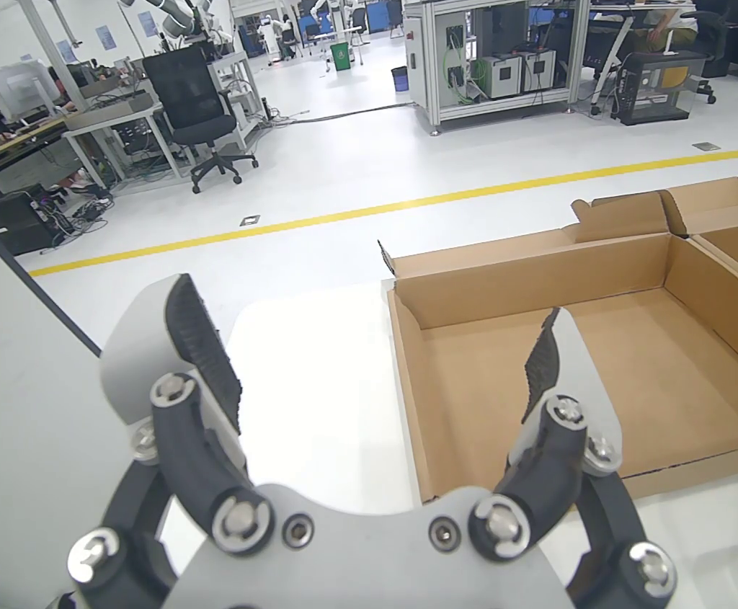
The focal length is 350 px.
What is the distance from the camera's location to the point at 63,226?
2.816 m

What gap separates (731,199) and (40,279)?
3.463 meters

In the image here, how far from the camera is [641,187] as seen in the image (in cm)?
185.3

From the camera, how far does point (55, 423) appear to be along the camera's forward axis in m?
0.430

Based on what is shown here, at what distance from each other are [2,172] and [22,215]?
0.552 metres

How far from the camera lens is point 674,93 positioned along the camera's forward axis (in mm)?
2390

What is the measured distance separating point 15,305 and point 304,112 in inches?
179.45

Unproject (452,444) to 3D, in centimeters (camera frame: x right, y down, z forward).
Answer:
(7.3, 12.1, 30.0)

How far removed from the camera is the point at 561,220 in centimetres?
176.6

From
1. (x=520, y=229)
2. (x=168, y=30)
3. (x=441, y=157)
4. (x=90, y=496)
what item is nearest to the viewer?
(x=90, y=496)

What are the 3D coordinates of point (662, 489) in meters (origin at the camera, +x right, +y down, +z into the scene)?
(0.198, 0.126, 0.222)

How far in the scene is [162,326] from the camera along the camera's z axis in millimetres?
91

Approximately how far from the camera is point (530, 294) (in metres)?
0.390

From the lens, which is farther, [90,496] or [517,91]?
[517,91]

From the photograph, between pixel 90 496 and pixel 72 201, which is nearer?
pixel 90 496

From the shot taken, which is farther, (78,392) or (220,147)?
(220,147)

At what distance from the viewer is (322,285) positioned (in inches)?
67.85

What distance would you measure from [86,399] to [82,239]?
9.957 feet

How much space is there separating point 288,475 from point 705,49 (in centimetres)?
424.5

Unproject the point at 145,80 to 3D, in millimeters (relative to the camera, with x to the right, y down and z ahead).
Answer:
(-2175, -2171, 3134)

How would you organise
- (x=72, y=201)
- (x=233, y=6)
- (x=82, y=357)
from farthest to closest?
(x=233, y=6) > (x=72, y=201) > (x=82, y=357)

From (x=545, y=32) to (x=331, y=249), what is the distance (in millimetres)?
3176

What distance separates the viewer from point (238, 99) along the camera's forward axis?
3.595m
